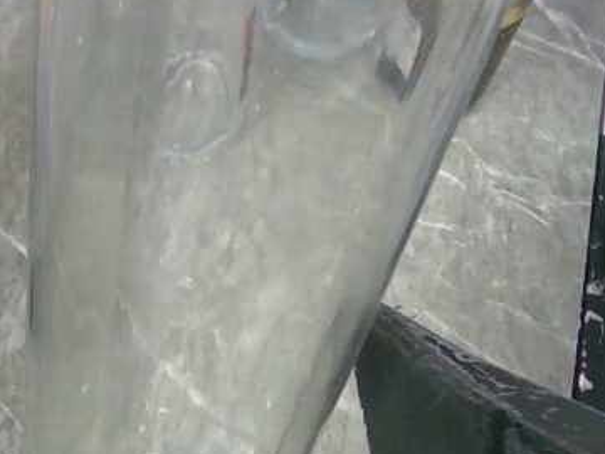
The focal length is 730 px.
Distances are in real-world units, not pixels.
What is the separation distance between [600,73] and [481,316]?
214 mm

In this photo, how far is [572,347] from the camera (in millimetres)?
444

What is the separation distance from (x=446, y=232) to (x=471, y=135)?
3.08 inches

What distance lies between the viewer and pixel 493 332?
44.4cm

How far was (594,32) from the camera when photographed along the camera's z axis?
1.849 ft

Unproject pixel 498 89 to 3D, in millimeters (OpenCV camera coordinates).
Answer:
(131, -94, 530)

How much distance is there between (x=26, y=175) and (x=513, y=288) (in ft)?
1.024

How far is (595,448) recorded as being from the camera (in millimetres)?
84

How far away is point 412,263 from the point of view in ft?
1.508

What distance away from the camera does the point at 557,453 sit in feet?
0.269

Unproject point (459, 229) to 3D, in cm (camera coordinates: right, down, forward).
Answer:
(9.4, 0.2, 47.3)

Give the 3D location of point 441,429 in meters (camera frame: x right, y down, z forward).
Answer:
(0.019, 0.029, 0.109)

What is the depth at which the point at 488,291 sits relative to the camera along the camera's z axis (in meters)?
0.455

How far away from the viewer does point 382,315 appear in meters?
0.143

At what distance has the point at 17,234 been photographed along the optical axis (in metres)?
0.437
